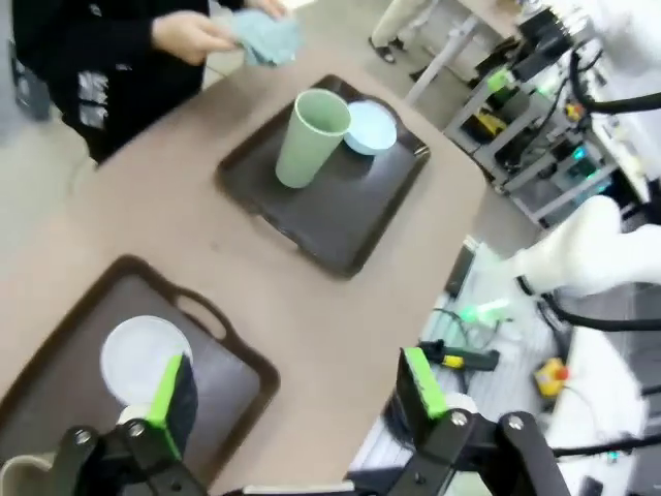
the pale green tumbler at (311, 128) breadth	7 cm
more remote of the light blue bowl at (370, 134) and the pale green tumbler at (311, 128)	the light blue bowl
